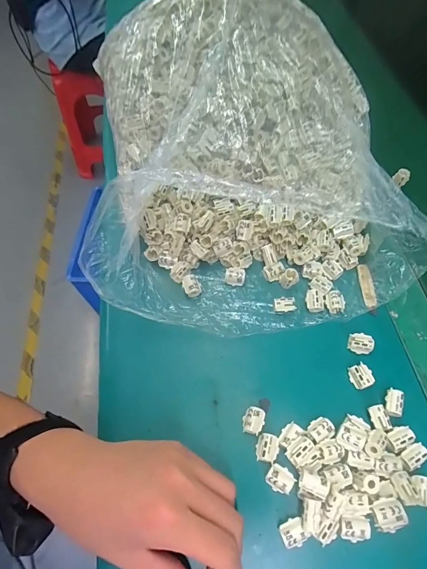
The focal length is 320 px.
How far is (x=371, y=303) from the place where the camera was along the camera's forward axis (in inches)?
13.10

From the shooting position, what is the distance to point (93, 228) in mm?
305

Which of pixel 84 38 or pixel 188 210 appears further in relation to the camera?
pixel 84 38

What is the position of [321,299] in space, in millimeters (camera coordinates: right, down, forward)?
(113, 17, 328)

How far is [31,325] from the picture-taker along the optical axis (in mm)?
1202

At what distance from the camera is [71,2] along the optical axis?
96.0 cm

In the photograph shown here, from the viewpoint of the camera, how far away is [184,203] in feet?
1.18

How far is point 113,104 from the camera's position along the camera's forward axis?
1.237 ft

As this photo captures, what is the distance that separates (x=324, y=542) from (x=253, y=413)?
0.11 m

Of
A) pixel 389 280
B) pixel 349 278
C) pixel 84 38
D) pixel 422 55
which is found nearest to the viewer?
pixel 389 280

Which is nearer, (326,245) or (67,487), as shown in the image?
(67,487)

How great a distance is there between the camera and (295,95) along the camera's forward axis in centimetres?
34.9

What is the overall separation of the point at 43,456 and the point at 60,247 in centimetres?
117.1

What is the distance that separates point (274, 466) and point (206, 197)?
0.941 ft

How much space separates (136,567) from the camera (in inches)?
7.91

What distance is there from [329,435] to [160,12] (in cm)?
45.2

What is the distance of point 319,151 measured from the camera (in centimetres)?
35.5

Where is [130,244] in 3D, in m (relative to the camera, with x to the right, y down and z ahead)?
(-0.081, -0.037, 0.321)

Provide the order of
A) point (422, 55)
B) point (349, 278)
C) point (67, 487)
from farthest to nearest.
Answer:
point (422, 55)
point (349, 278)
point (67, 487)

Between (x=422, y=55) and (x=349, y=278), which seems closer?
(x=349, y=278)

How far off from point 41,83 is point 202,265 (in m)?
1.27

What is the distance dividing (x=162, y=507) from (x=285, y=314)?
208 millimetres

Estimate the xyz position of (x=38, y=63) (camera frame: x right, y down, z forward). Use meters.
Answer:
(-0.578, -0.728, 1.180)
